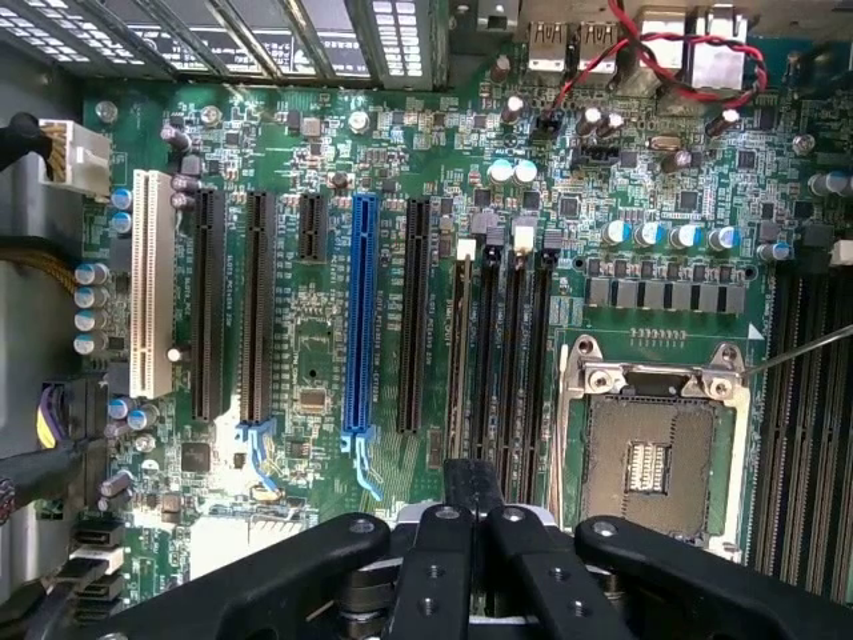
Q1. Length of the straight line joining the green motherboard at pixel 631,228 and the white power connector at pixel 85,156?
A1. roughly 0.204 m

